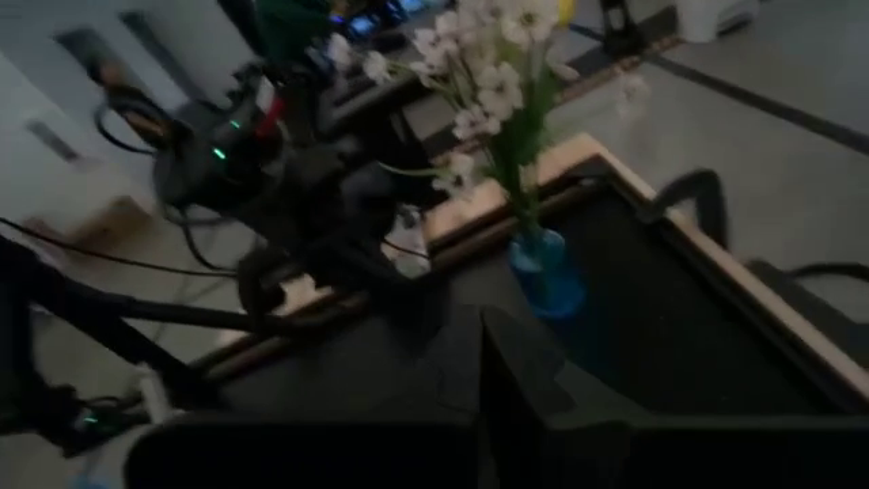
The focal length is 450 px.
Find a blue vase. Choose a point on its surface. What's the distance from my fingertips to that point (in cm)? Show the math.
Where the fingertips would meet: pixel (481, 321), depth ≈ 10.9 cm
Blue vase: pixel (546, 273), depth ≈ 46.5 cm
Forward = object depth - fingertip depth = 46.5 - 10.9 = 35.6 cm
Right of the fingertips ≈ 10.3 cm
Down from the fingertips ≈ 1.0 cm
Distance = √(forward² + right² + down²) = √(35.6² + 10.3² + 1.0²) = 37.1 cm
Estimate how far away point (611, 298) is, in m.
0.49
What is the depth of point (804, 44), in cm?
203.7
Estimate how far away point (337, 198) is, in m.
0.42
